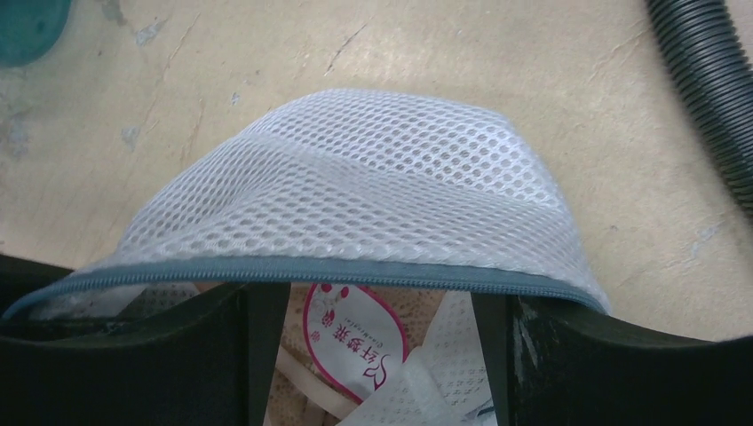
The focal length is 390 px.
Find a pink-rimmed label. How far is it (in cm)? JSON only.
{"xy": [355, 341], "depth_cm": 19.9}
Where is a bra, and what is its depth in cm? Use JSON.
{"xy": [294, 377], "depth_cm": 20.9}
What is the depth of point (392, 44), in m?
0.211
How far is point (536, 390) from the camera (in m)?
0.087
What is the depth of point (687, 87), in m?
0.162
